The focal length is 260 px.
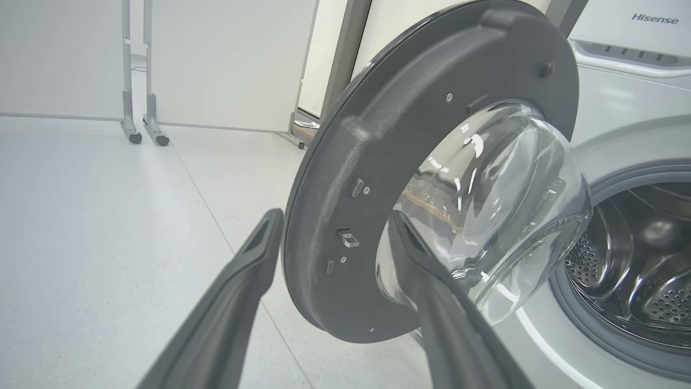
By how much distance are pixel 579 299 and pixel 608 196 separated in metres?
0.206

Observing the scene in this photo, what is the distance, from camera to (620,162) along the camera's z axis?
1.410ft

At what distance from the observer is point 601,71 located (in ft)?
1.334

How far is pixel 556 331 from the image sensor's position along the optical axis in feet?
1.735

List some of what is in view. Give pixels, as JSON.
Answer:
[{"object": "glass bulge", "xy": [486, 205]}]

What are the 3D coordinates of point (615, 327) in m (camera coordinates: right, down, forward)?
(0.499, 0.221, 0.464)

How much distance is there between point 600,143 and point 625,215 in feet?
0.440

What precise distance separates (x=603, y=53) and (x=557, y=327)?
1.685 feet

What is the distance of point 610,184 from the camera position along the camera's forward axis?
443 millimetres

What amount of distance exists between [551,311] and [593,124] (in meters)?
0.374

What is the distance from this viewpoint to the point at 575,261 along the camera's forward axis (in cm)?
51.1

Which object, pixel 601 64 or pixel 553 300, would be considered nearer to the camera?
pixel 601 64

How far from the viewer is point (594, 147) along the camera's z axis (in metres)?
0.449

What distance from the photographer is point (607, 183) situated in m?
0.446

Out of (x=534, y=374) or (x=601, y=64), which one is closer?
(x=601, y=64)

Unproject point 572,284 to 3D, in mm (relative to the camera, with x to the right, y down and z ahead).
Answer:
(448, 152, 509)

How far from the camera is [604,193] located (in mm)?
451
